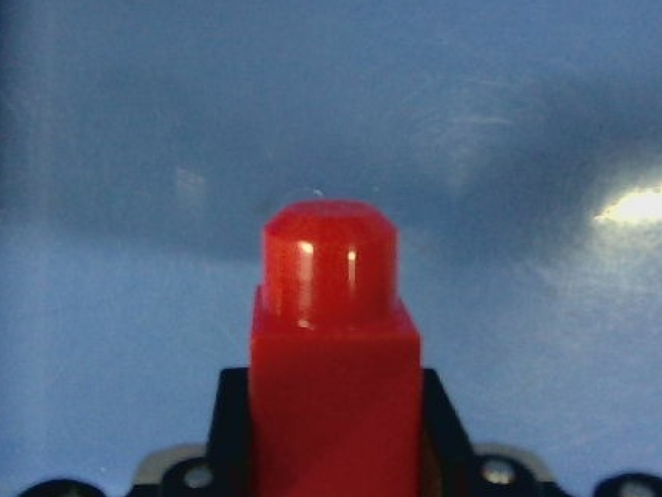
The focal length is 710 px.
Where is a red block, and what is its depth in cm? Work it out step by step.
Location: (335, 378)
Endpoints: (252, 358), (418, 358)
Span in pixels = 418 - 252 = 166 px
Actual span ~ 3.2 cm
Depth = focal length * actual span / span in pixels = 710 * 3.2 / 166 = 13.7 cm
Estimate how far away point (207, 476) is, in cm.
11.3
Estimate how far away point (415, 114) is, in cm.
23.5
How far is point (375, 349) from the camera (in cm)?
13.7
